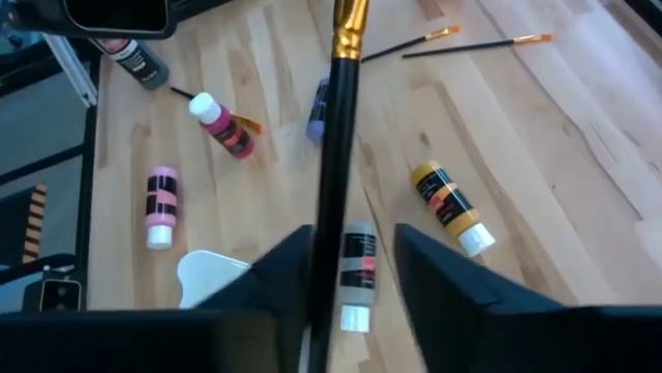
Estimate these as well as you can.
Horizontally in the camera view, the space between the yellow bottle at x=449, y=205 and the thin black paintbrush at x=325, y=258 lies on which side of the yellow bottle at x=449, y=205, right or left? Left
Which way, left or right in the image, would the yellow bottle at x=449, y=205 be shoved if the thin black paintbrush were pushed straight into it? Right
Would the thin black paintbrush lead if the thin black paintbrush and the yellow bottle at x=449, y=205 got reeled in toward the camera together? Yes
